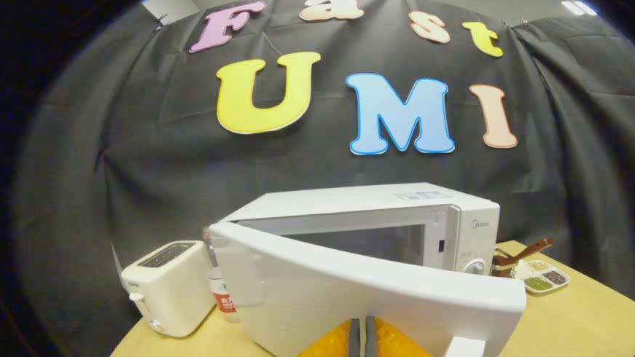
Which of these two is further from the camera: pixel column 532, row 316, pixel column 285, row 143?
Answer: pixel column 285, row 143
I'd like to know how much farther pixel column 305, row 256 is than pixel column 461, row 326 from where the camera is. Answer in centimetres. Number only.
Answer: 8
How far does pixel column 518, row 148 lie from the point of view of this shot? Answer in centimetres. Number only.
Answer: 67
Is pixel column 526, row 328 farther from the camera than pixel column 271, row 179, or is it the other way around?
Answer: pixel column 271, row 179
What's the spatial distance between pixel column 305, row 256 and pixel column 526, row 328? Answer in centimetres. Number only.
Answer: 47
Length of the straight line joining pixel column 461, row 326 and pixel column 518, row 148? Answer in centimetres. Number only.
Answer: 95
